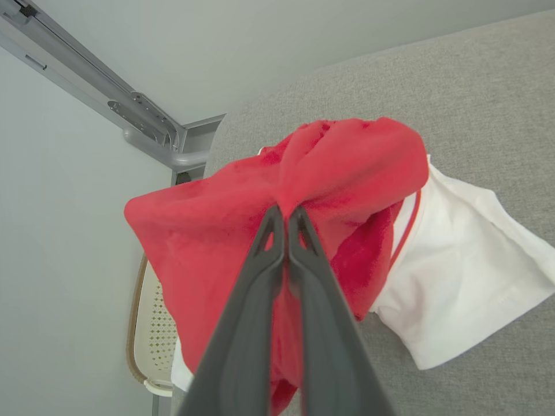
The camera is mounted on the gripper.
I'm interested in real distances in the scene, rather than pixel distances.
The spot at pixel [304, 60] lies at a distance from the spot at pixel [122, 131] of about 45.0 cm.
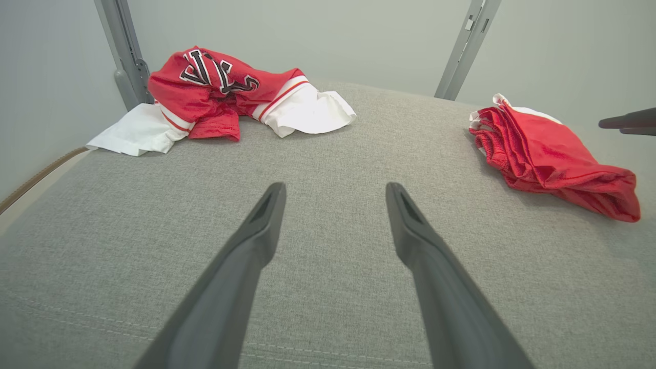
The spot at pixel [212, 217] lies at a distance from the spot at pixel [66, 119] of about 61.2 cm.
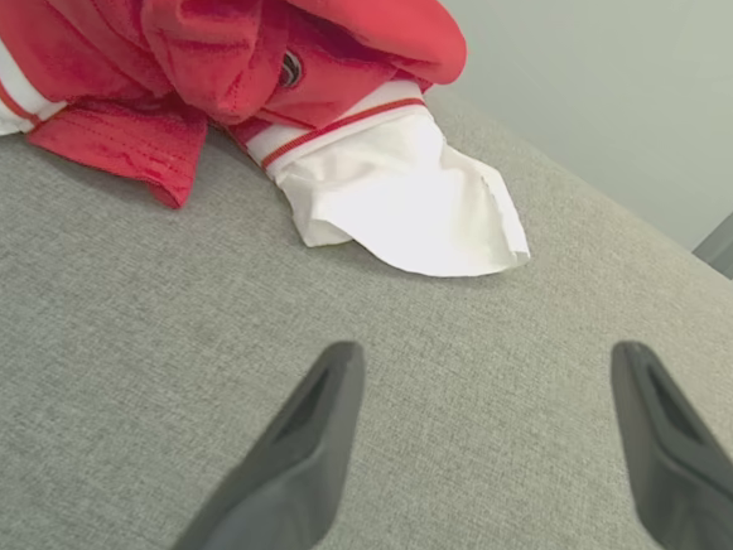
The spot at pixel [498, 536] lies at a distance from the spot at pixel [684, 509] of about 15.5 cm.
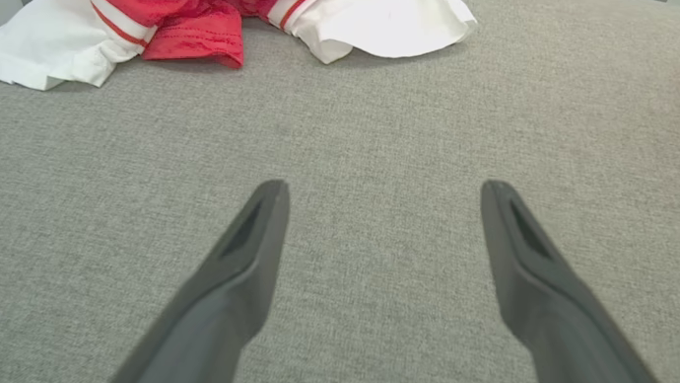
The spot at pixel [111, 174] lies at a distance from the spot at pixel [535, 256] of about 21.0 cm.
